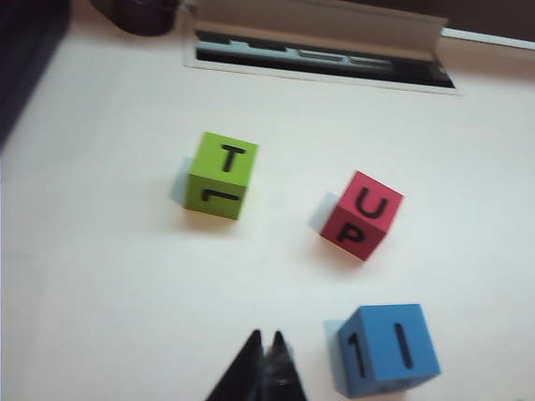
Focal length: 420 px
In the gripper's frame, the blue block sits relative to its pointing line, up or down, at 17 cm down.
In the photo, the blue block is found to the right of the gripper.
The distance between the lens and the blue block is 29 cm.
